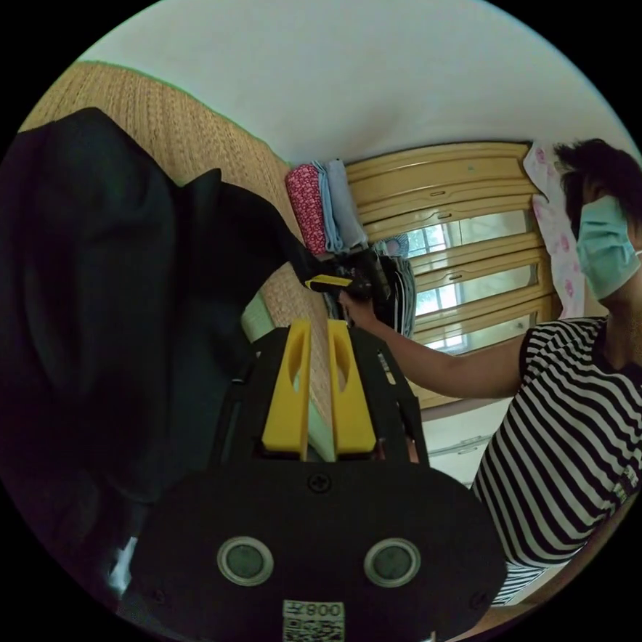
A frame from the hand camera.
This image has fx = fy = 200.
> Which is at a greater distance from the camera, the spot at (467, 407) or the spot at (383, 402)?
Farther: the spot at (467, 407)
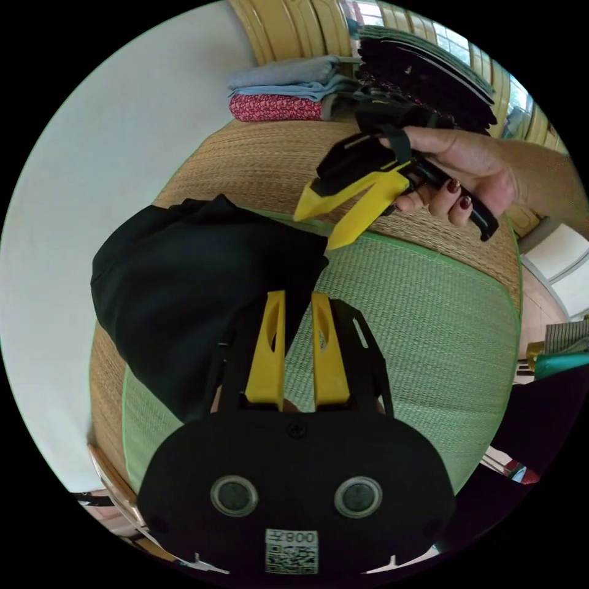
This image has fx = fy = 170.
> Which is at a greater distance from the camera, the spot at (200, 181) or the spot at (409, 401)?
Farther: the spot at (200, 181)
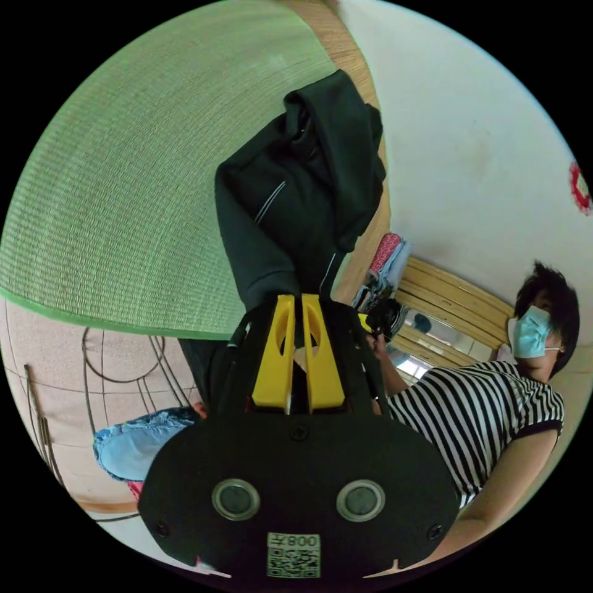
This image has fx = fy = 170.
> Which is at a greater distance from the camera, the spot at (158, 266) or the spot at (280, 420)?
Farther: the spot at (158, 266)
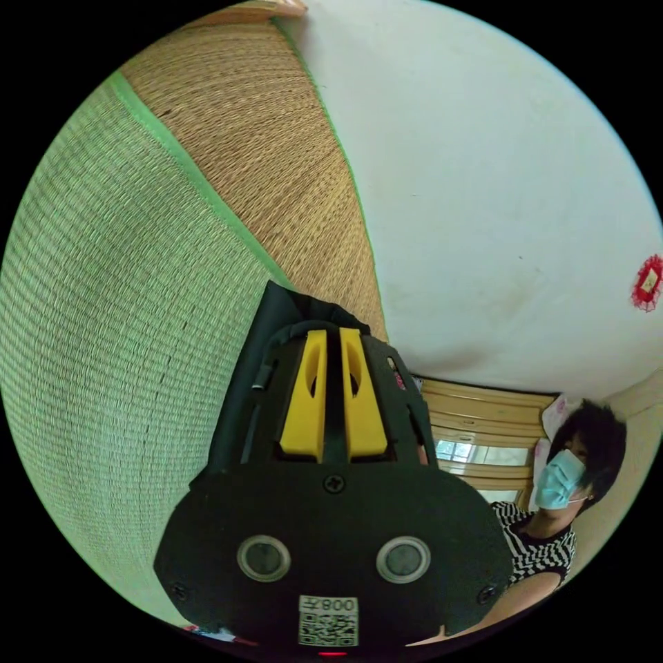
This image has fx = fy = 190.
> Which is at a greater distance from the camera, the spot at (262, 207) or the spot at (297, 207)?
Farther: the spot at (297, 207)
